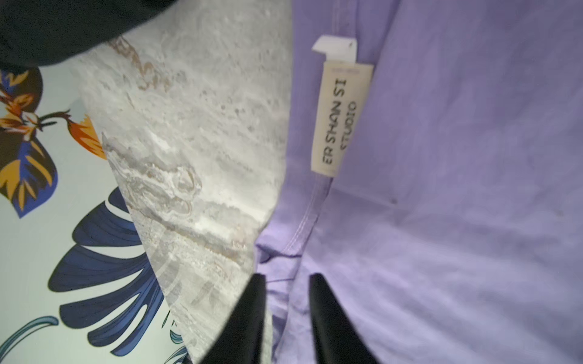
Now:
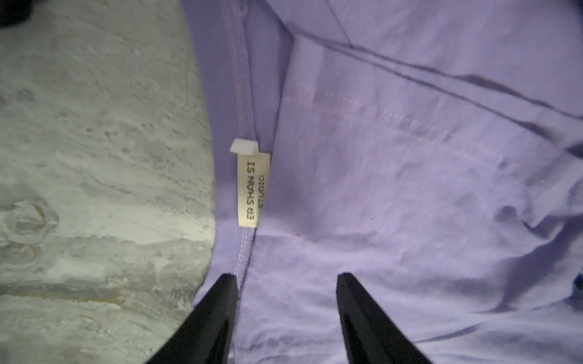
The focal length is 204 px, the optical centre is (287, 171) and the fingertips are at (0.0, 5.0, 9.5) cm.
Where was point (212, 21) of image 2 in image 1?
out of view
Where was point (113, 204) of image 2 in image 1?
[238, 180]
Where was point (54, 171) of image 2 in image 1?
[199, 145]
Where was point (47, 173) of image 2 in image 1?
[195, 146]
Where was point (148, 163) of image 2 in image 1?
[269, 143]
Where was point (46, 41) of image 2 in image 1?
[194, 20]
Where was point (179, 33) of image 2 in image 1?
out of view
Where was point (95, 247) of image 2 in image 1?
[225, 214]
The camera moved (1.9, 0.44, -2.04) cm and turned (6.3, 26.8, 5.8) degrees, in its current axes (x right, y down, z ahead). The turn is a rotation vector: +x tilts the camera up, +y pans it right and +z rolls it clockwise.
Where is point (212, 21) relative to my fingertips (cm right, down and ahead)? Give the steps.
In image 1: out of view, so can't triangulate
Estimated depth ≈ 8.6 cm
Right of the camera ≈ -3.1 cm
Down from the camera ≈ -5.9 cm
From the fingertips = (right, down, depth) − fingertips = (-3.1, -5.9, 8.6) − (0.0, 5.0, 9.5) = (-3.1, -10.9, -0.9) cm
Between the fingers? no
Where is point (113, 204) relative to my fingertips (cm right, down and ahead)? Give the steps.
In image 1: (238, 180)
Lens distortion: small
Corrected for the turn = (238, 180) rotated by (-6.3, -26.8, -5.8) degrees = (115, 221)
Parallax in y = 221 − 204 = 17 px
Pixels from centre = 221 − 171 = 50 px
Depth = (focal length × move down − pixels from centre × move ahead) / parallax = (204 × 0.44 − 50 × (-2.04)) / 17 = (89.76 − (-102)) / 17 = 191.76 / 17 = 11.3 cm
Right of the camera = (x − centre x) × depth / focal length = (113 − 287) × 11.3 / 204 = -9.6 cm
Down from the camera = (y − centre y) × depth / focal length = (204 − 171) × 11.3 / 204 = 1.8 cm
From the fingertips = (right, down, depth) − fingertips = (-9.6, 1.8, 11.3) − (0.0, 5.0, 9.5) = (-9.6, -3.2, 1.8) cm
Between the fingers? no
